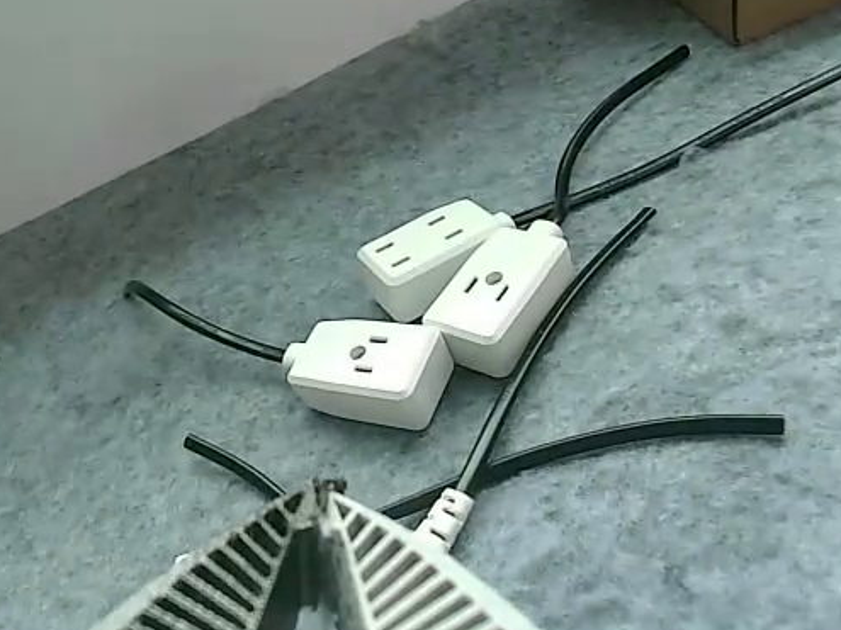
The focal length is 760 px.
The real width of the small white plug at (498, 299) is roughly 3.2 cm.
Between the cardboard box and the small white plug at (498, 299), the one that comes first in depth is the small white plug.
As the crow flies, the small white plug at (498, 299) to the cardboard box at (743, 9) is 17.2 cm.
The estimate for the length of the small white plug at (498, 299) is 5.7 cm.
